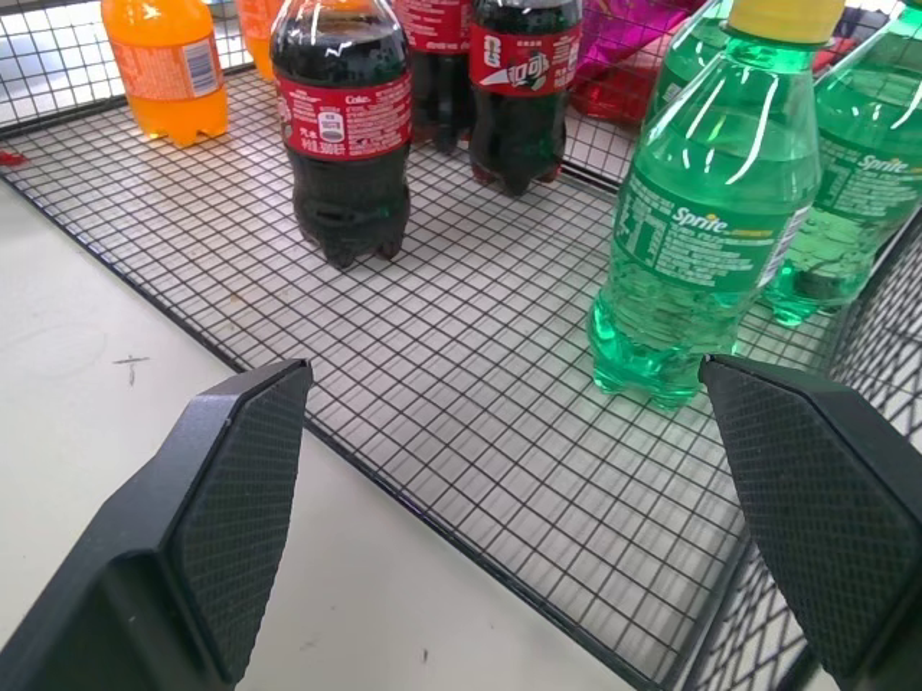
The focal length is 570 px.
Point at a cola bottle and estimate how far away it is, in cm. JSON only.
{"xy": [340, 68], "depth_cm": 23.7}
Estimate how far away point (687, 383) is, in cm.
24.4
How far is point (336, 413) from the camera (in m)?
0.24
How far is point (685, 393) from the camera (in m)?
0.25
